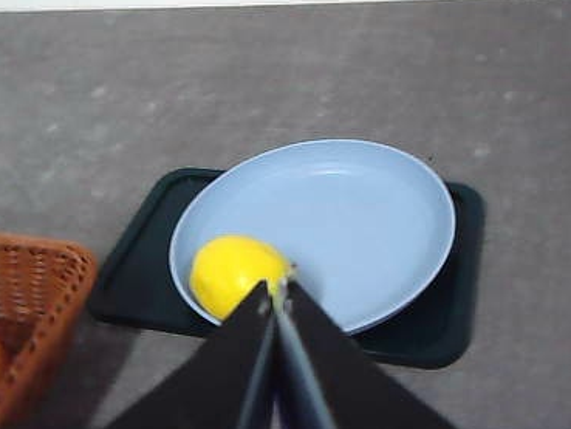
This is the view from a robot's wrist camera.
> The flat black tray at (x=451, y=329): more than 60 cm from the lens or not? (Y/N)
N
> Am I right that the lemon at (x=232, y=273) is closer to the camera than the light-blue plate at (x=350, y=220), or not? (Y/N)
Y
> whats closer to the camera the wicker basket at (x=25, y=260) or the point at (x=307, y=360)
the point at (x=307, y=360)
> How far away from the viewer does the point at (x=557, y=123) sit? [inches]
approximately 22.7 in
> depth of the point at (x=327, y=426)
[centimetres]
approximately 8.4 cm
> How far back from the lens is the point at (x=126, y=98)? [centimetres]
approximately 71.8 cm
